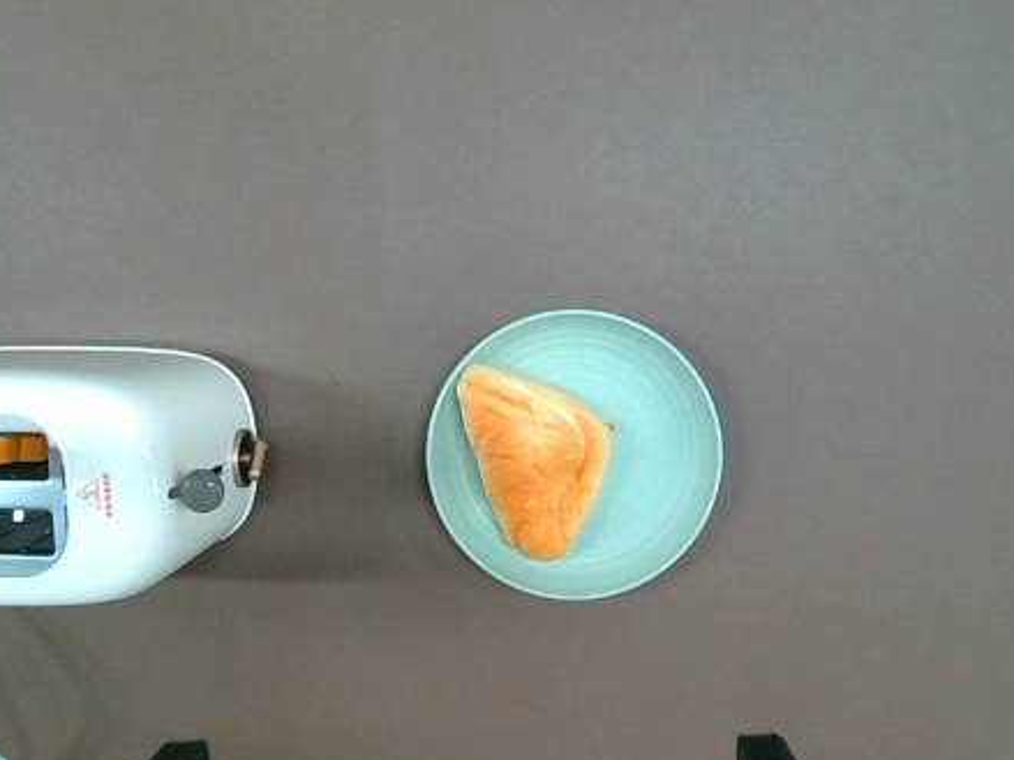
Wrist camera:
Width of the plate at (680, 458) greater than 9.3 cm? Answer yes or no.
Yes.
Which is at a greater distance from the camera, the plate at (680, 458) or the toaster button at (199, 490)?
It's the plate.
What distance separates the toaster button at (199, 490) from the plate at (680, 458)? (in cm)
Just about 30.7 cm.
